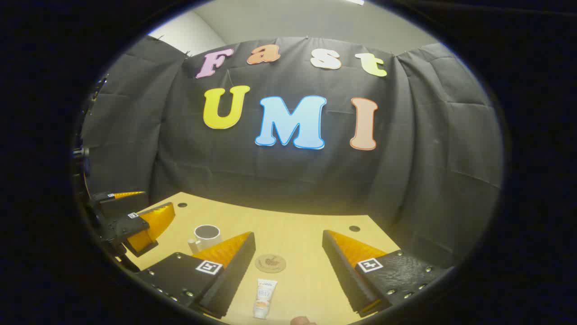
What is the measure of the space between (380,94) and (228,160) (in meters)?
0.98

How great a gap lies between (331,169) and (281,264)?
53.9cm

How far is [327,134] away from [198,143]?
74.1cm

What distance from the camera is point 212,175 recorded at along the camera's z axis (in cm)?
77.0

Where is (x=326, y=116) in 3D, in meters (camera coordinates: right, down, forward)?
(0.190, -0.290, 0.681)

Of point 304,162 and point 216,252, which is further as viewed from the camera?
point 304,162

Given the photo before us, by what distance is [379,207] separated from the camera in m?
0.69

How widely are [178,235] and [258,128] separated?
66.9 cm

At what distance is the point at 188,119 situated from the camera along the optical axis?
71.3 centimetres

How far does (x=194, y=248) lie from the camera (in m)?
0.23

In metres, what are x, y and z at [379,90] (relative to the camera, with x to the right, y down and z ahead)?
(0.536, -0.516, 0.626)

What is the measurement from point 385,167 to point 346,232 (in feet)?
1.45

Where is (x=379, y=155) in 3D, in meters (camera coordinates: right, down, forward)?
(0.486, -0.068, 0.671)

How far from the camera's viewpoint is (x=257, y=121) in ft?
2.38

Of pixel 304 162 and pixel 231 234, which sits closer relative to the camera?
pixel 231 234

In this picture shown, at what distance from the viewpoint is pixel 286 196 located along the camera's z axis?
75.0 centimetres

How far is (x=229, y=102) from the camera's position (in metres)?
0.72

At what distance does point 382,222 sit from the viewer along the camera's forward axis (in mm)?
685

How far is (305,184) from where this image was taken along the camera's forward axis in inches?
28.75

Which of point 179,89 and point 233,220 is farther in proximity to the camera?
point 179,89

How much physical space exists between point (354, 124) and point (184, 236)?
92.1 cm

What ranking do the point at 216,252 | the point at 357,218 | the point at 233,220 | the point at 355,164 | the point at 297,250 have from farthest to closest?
the point at 355,164, the point at 357,218, the point at 233,220, the point at 297,250, the point at 216,252

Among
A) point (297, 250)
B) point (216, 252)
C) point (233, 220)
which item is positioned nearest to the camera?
point (216, 252)
